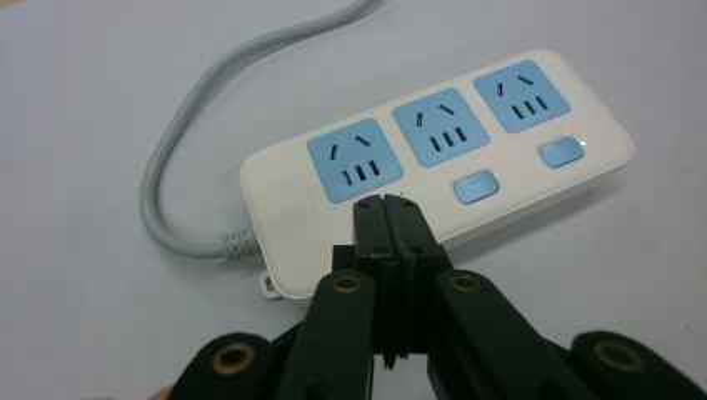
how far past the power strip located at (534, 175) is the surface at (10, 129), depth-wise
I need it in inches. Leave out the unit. 2.4
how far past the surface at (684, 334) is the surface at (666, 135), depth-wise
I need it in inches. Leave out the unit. 1.5
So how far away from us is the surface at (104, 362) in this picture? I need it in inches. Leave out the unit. 6.3
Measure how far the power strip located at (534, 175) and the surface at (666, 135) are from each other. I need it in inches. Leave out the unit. 4.0
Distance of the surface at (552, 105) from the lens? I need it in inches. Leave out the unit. 6.5
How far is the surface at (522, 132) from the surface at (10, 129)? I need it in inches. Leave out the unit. 11.2
